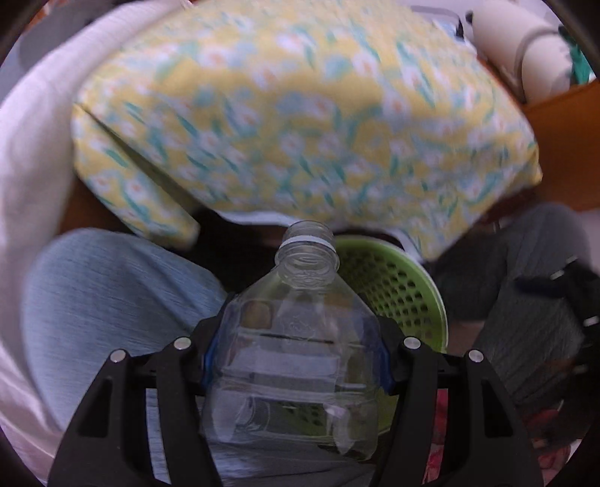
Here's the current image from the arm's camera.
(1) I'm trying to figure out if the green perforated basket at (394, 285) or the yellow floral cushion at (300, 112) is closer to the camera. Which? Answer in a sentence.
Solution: Between the yellow floral cushion at (300, 112) and the green perforated basket at (394, 285), the nearer to the camera turns out to be the yellow floral cushion.
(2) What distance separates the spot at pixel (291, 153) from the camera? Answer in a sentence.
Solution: The spot at pixel (291, 153) is at a depth of 16.8 centimeters.
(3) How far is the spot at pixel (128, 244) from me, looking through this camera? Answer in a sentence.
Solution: From the lens, the spot at pixel (128, 244) is about 11.4 centimeters away.
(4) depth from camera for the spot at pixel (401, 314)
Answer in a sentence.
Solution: In camera coordinates, the spot at pixel (401, 314) has a depth of 34.9 centimeters.
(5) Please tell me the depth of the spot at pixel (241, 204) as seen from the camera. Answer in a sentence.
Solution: The spot at pixel (241, 204) is at a depth of 24.8 centimeters.
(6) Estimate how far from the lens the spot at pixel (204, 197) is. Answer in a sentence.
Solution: From where the picture was taken, the spot at pixel (204, 197) is about 23.2 centimeters away.
